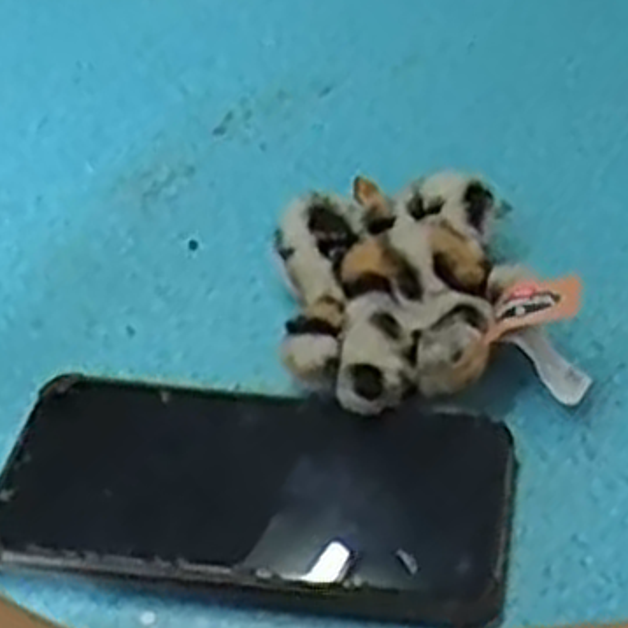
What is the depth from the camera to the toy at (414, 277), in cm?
49.8
